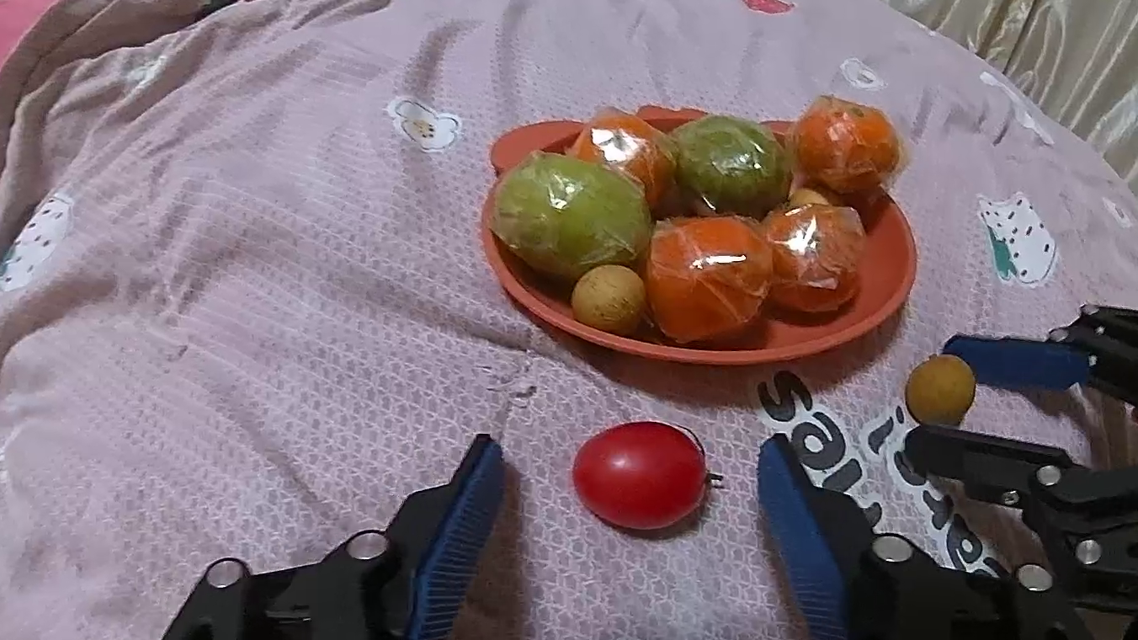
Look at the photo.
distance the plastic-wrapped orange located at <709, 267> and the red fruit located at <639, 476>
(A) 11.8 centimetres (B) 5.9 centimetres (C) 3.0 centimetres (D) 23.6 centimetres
(B)
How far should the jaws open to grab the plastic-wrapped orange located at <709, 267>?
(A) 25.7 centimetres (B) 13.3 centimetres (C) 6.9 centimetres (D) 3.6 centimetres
(D)
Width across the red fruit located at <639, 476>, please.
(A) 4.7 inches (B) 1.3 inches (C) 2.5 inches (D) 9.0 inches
(B)
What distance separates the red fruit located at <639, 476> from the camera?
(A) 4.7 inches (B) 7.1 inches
(A)
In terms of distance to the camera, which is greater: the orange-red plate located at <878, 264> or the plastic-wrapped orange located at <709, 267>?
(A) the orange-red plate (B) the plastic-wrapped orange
(A)
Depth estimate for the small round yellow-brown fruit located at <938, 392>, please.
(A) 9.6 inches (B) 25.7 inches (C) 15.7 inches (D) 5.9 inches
(D)
